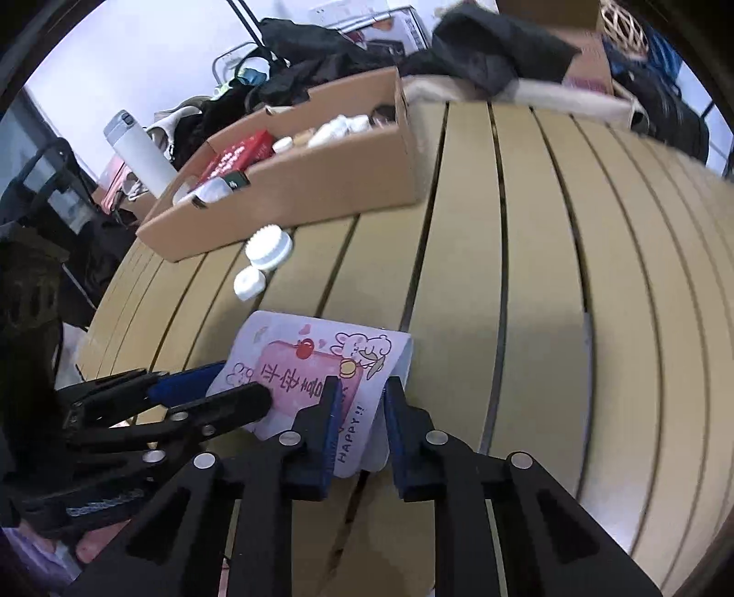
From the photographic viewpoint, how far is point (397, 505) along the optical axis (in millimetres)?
118

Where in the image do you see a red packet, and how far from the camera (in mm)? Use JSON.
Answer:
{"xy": [234, 156], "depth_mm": 320}

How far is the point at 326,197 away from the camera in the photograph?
206mm

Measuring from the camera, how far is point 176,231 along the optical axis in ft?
0.794

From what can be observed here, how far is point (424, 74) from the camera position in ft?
1.064

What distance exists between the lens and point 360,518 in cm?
11.9

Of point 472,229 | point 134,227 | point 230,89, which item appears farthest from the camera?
point 134,227

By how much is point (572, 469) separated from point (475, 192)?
206mm

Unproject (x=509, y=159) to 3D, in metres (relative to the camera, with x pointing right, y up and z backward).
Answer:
(0.138, 0.141, -0.210)

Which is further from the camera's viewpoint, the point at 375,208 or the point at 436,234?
the point at 375,208

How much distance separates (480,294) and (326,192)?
0.438 feet

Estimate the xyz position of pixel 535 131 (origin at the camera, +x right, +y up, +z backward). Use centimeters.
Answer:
(19.3, 20.1, -22.3)

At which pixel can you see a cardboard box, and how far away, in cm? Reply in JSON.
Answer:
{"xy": [294, 193], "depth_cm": 20.2}

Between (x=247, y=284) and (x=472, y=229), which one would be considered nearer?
(x=472, y=229)

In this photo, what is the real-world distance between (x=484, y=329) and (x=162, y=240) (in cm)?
32.7

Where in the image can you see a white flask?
(138,152)

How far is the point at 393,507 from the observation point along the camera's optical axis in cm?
11.8

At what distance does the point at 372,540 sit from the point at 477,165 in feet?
0.951

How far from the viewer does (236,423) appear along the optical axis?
0.112 metres

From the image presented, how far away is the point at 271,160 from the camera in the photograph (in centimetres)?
17.9
